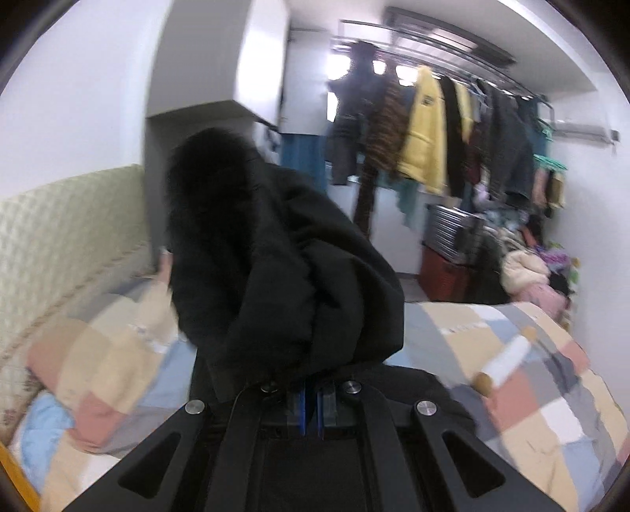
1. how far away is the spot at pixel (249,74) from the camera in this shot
approx. 774 millimetres
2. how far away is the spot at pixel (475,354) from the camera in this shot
approx. 596 millimetres
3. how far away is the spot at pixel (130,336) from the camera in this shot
approx. 481 millimetres
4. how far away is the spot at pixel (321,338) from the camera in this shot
approx. 89 millimetres
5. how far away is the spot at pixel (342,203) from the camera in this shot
approx. 2058 millimetres
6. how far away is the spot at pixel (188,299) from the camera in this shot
approx. 91 millimetres
